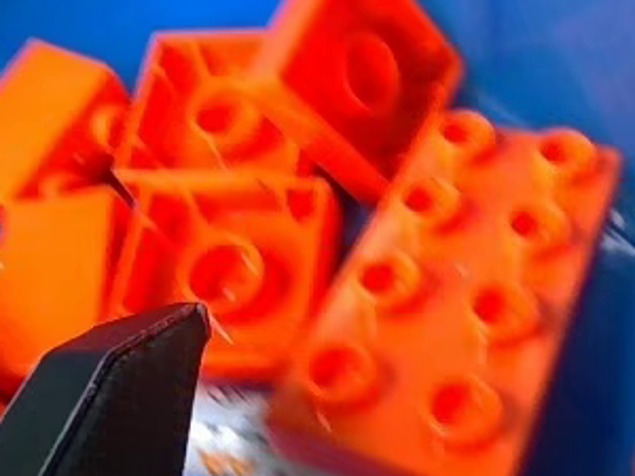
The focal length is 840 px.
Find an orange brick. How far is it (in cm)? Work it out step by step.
Pixel: (411, 394)
Opposite edges: (344, 270), (561, 340)
Span in the image = √((561 - 344)² + (340 - 270)²) = 228 px
True span ≈ 3.0 cm
Distance = focal length · true span / span in the image = 840 · 3.0 / 228 = 11.1 cm
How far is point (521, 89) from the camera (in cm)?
13.9
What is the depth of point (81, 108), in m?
0.147
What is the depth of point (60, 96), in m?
0.148
